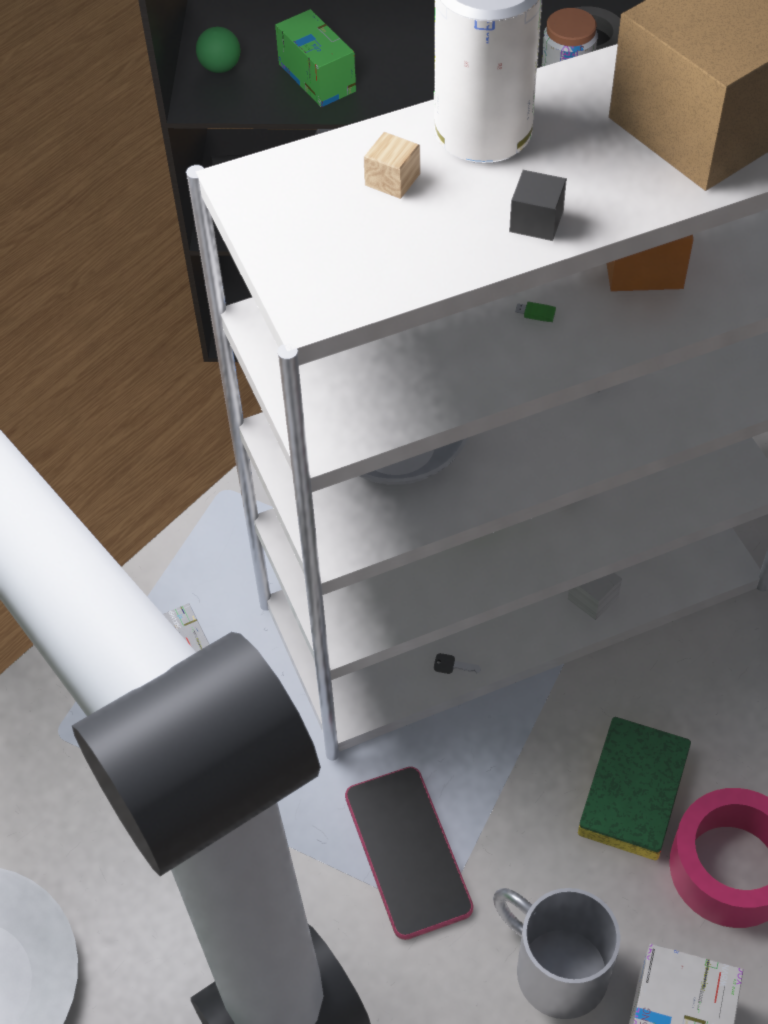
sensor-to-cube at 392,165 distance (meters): 0.99
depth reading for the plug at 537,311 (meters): 1.13
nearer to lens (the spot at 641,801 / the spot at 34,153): spot at 641,801
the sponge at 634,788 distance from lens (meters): 1.34
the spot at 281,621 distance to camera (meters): 1.46
